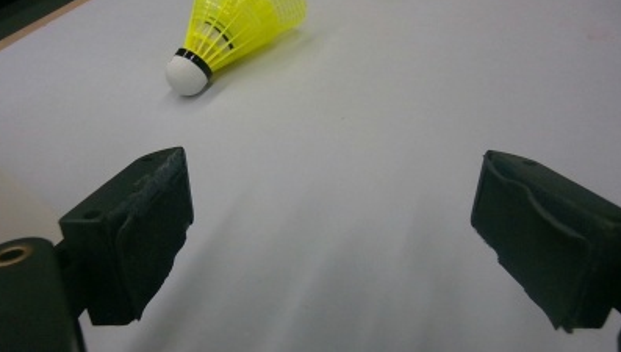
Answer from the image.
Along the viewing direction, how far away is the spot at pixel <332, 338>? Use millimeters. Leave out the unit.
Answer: 119
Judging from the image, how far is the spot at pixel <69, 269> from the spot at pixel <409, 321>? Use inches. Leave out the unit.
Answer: 4.1
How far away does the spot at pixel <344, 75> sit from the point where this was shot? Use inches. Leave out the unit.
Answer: 8.7
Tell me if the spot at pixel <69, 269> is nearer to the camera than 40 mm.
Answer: No
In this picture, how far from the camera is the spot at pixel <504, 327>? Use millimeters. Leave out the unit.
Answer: 113
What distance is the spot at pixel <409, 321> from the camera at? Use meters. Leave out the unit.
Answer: 0.118
